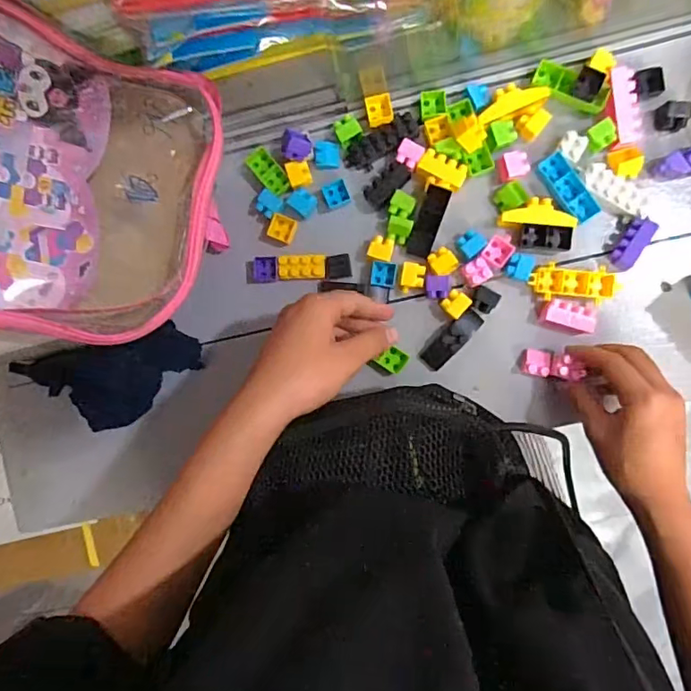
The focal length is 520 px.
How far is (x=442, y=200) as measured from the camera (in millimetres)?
421

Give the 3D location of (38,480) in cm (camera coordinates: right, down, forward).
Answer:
(-29.2, 12.8, 49.9)

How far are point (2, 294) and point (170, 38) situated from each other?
21.1 cm

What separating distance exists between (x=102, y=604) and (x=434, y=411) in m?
0.208

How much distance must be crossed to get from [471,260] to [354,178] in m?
0.121

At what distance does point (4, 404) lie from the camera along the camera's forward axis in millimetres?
476

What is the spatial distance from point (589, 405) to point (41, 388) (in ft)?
1.476

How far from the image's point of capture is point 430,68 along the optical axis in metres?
0.435

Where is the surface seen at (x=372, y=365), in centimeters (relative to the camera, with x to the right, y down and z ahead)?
(2.3, 1.7, 44.3)

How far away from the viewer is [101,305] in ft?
1.269

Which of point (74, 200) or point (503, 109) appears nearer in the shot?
point (74, 200)

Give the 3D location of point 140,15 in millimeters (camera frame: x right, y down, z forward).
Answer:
(-136, -218, 346)

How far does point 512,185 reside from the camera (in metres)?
0.440

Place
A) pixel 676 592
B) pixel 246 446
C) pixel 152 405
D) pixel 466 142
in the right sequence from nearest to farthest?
pixel 246 446
pixel 676 592
pixel 466 142
pixel 152 405

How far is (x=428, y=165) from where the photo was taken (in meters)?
0.429

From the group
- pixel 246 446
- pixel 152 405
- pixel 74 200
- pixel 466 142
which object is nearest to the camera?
pixel 246 446

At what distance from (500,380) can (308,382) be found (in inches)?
8.48

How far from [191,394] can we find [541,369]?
11.97 inches

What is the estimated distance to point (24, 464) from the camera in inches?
19.45

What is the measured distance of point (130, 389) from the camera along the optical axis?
1.498 feet

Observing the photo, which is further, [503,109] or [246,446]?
[503,109]

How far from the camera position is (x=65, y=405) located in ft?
1.523

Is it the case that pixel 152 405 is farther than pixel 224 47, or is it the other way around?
pixel 152 405
